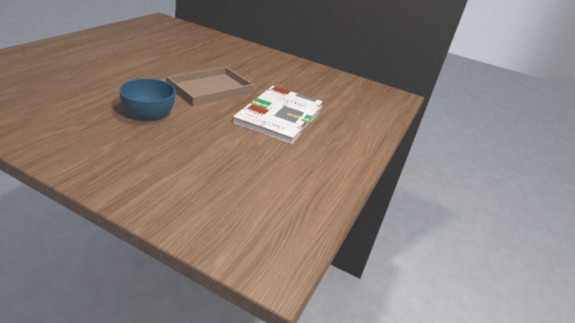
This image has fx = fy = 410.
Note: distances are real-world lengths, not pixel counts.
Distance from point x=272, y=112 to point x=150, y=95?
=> 281 mm.
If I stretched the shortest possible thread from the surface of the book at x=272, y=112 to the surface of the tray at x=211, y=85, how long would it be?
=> 34 mm.
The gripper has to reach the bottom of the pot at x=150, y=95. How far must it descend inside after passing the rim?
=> 51 mm.
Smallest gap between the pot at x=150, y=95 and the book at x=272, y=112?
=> 131 mm.
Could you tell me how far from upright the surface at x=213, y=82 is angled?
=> 90 degrees.
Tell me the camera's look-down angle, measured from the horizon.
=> 34 degrees.
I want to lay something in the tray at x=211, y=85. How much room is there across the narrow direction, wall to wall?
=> 117 mm.
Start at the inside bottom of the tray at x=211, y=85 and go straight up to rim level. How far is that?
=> 19 mm.
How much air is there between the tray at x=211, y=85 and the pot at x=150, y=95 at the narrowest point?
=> 45 mm.
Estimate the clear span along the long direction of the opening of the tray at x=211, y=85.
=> 172 mm.
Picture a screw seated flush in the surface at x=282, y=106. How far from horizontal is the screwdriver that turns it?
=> 90 degrees.
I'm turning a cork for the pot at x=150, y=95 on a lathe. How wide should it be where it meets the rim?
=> 110 mm.
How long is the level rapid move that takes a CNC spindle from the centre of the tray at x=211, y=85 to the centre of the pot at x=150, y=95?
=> 196 mm.
